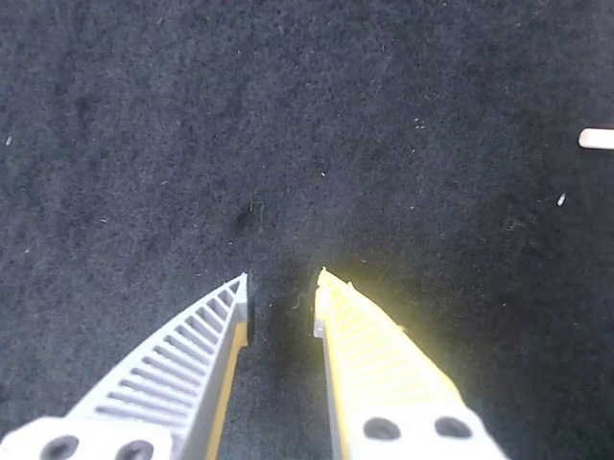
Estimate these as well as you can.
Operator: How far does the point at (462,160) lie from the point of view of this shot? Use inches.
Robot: 5.5 inches
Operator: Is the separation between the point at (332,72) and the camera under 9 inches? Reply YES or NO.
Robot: YES
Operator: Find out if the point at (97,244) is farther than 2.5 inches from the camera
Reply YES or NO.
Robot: YES
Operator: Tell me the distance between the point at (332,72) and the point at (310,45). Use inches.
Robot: 0.4 inches
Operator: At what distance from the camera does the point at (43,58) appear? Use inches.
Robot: 5.6 inches
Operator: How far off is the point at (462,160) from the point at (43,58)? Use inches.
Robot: 5.5 inches
